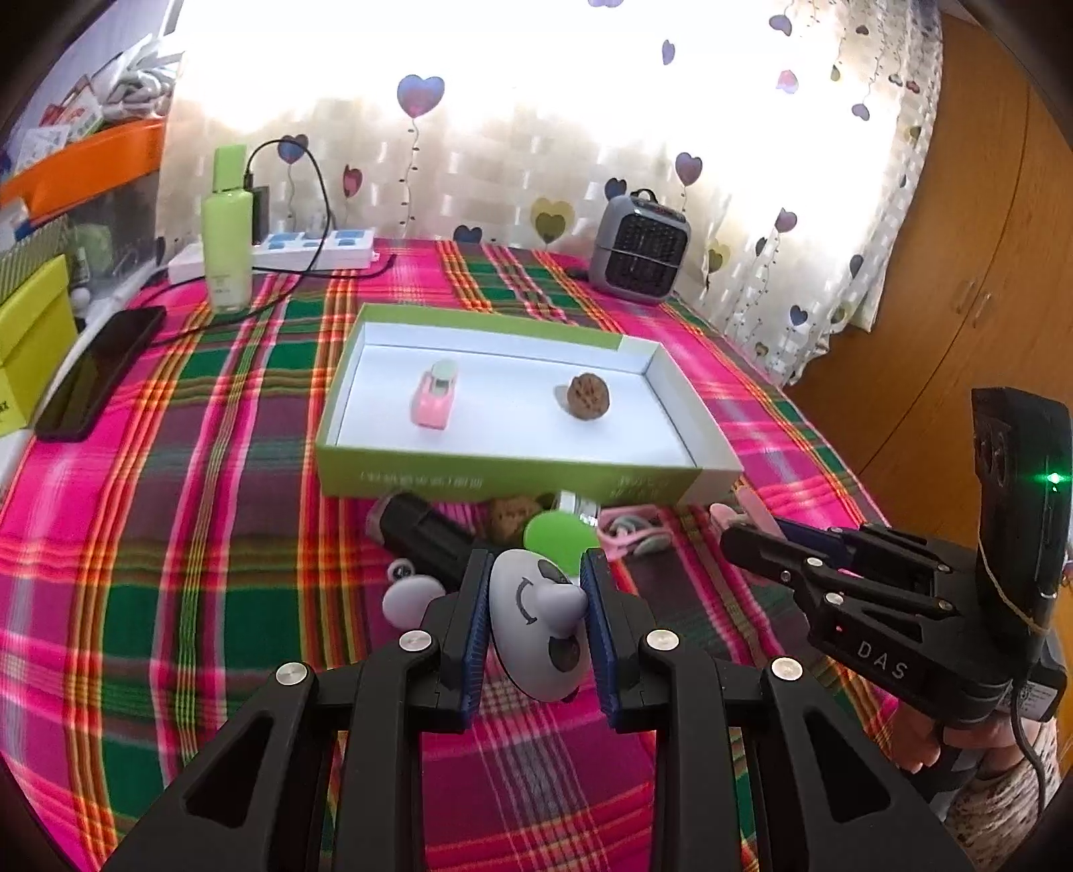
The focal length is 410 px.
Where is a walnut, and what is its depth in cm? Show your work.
Location: (588, 396)
Edges: (588, 372), (588, 420)
Apparent size = 420 - 372 = 48 px
Actual size ≈ 3.2 cm
Depth = focal length × actual size / apparent size = 410 × 3.2 / 48 = 27.3 cm
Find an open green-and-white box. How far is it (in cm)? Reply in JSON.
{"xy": [509, 472], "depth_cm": 19.7}
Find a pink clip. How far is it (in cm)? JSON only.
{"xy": [436, 396], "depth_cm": 23.1}
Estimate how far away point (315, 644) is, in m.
0.139
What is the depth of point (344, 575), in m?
0.164
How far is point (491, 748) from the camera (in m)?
0.129
